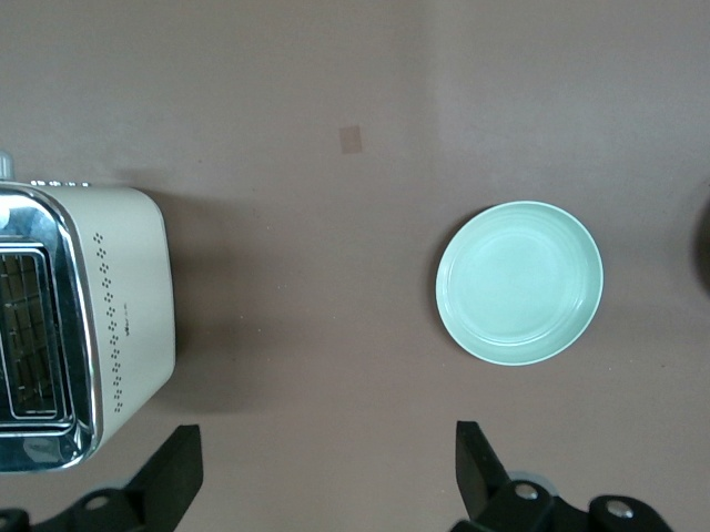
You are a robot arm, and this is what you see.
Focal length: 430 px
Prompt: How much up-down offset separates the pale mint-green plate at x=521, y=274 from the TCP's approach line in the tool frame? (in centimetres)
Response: up 2.7

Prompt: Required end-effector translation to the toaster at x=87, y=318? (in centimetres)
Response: left 21.3, up 0.7, forward 18.7

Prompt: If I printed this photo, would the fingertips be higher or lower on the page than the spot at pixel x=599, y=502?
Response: higher

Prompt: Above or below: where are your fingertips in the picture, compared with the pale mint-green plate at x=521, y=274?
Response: below

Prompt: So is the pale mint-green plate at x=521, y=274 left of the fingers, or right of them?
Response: right

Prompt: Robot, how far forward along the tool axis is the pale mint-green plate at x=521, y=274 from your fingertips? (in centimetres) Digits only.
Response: 36.0

